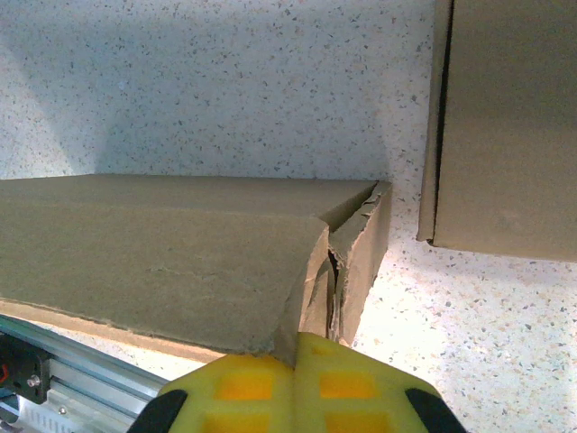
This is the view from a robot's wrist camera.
Prompt: Which way is the box at (499, 180) from the hand, and how far along each of the hand's axes? Tell me briefly.
Response: It needs 10.5 centimeters to the right, 1.2 centimeters up and 10.0 centimeters forward.

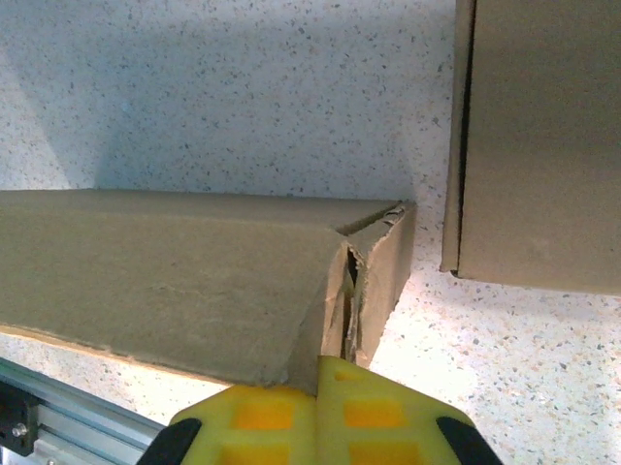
Prompt: Which way is the cardboard at (227, 290) from the hand, and how far along each of the hand's axes? Tell me briefly.
Response: It needs 2.3 centimeters to the left, 1.6 centimeters up and 1.4 centimeters forward.

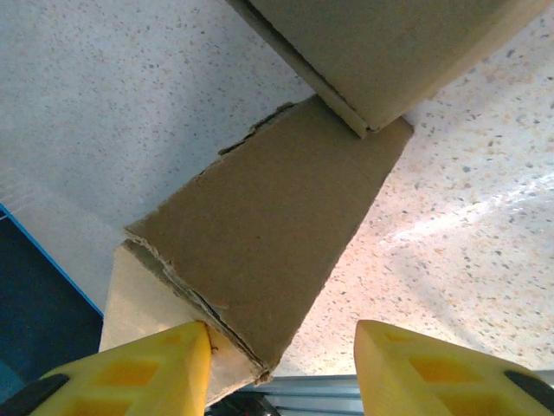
Prompt: Which way is the cardboard at (374, 58) from the hand, and how far along each of the hand's axes? Tell me briefly.
Response: It needs 3.5 centimeters to the right, 6.8 centimeters up and 7.4 centimeters forward.

